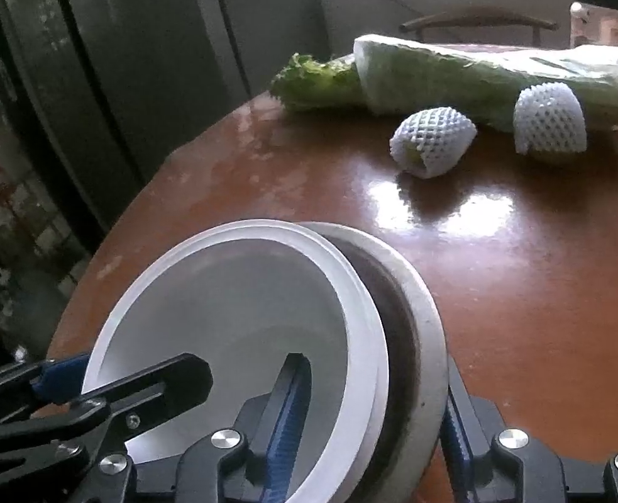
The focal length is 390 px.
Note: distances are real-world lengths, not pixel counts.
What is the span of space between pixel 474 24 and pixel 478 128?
959mm

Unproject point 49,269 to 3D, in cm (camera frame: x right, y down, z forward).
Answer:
(-119.3, 6.7, 148.3)

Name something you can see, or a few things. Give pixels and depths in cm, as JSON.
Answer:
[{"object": "dark fridge", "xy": [98, 21], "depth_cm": 79.4}, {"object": "grey bowl", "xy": [425, 337], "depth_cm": 10.2}]

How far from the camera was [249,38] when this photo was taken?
0.868 m

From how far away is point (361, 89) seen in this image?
0.375 meters

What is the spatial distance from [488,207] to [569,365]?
134mm

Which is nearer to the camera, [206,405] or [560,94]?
[206,405]

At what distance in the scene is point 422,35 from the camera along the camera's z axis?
106.4 centimetres

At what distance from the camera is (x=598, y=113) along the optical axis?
0.836 ft

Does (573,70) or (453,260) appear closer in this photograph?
(453,260)

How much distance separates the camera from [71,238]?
5.241 feet

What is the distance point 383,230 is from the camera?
26.6 cm

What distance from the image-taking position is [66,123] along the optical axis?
112.9cm

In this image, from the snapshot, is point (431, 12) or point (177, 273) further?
point (431, 12)

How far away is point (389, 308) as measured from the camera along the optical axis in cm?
11.0

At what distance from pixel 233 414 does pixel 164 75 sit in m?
0.929

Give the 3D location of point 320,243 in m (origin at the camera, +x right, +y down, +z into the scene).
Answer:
(0.004, -0.002, 0.122)
